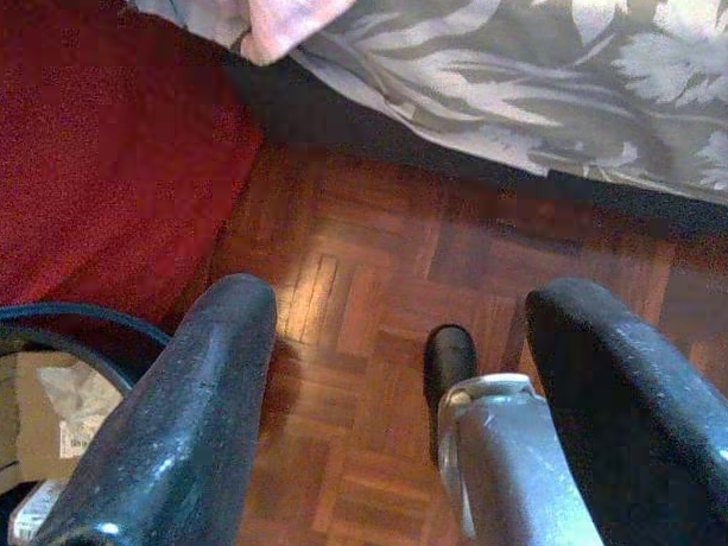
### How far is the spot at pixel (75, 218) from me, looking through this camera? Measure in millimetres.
Roughly 408 millimetres.

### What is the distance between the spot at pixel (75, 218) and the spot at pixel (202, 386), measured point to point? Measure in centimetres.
Roughly 41.8 centimetres.

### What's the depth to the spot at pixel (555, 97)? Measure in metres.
Roughly 0.358 metres.

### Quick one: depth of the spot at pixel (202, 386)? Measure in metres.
Roughly 0.062 metres.

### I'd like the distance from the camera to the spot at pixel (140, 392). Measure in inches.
Roughly 2.5 inches.

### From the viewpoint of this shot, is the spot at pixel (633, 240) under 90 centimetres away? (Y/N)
Y.

